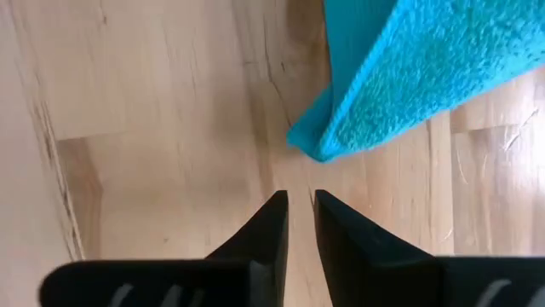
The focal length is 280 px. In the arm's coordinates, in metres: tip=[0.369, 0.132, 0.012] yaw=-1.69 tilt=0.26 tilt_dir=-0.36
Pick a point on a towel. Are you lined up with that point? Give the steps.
Towel: pixel (422, 52)
Spot straight below the gripper: (298, 190)
Offset right in the picture ≈ 0.045 m
Offset up in the picture ≈ 0.058 m
Picture right, in the arm's axes = (cos(yaw), sin(yaw)) = (cos(-1.69), sin(-1.69)) = (-0.119, -0.993)
Picture up, in the arm's axes = (-sin(yaw), cos(yaw)) = (0.993, -0.119)
Move = offset right × picture right + offset up × picture up = 0.045 × (-0.119, -0.993) + 0.058 × (0.993, -0.119) = (0.052, -0.052) m
New position = tip + move = (0.369, 0.132) + (0.052, -0.052) = (0.421, 0.080) m
Length of the move = √(0.052² + (-0.052)²) = 0.074 m
Lined up (within 0.02 m)? 0.074 ≥ 0.02, so no
